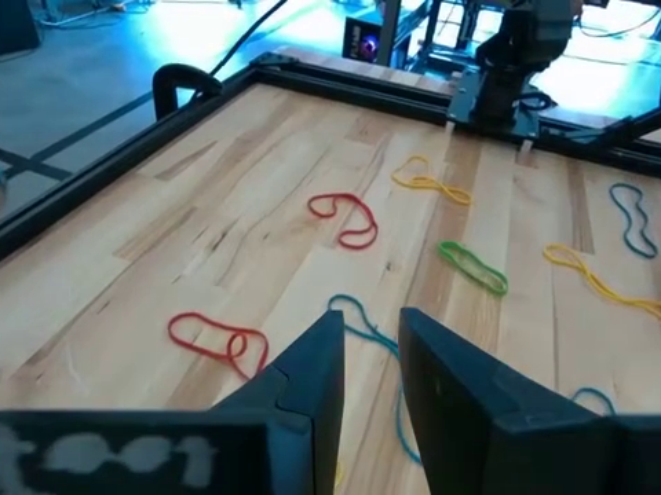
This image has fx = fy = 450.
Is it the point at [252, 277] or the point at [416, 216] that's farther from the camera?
The point at [416, 216] sits farther back.
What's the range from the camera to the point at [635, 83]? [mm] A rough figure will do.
It's 3285 mm away.
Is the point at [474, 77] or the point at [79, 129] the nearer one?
The point at [474, 77].
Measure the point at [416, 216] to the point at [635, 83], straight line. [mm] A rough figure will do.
I'd say 3761 mm.
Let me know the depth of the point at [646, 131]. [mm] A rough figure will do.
Looks like 555 mm.
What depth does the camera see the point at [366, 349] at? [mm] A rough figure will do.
The camera is 334 mm from the point at [366, 349].
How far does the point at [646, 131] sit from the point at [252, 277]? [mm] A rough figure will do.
About 526 mm.
